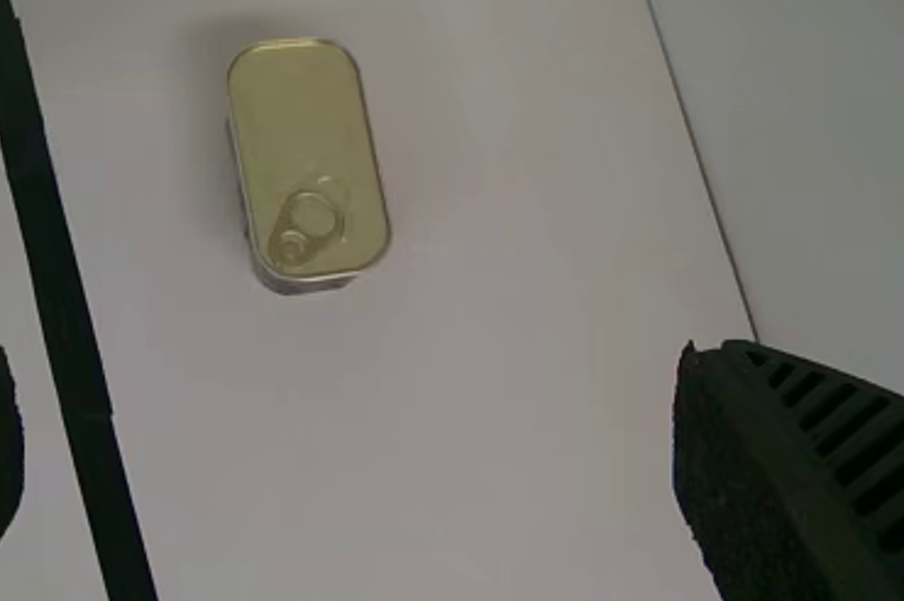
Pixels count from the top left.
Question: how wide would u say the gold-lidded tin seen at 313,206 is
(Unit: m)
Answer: I'd estimate 0.054 meters.

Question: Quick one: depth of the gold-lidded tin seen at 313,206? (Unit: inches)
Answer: I'd estimate 15.2 inches.

